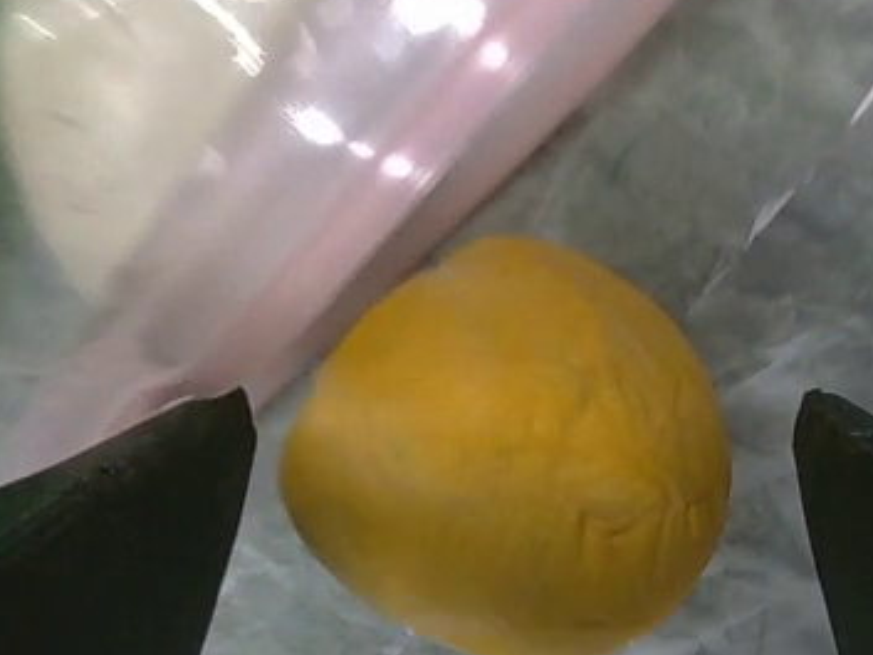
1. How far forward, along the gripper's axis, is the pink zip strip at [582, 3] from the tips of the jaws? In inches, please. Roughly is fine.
2
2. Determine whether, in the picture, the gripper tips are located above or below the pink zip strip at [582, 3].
Below
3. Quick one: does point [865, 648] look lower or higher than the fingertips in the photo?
Lower
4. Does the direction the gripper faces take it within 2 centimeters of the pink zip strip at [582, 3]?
No
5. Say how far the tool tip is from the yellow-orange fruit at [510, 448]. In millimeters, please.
32
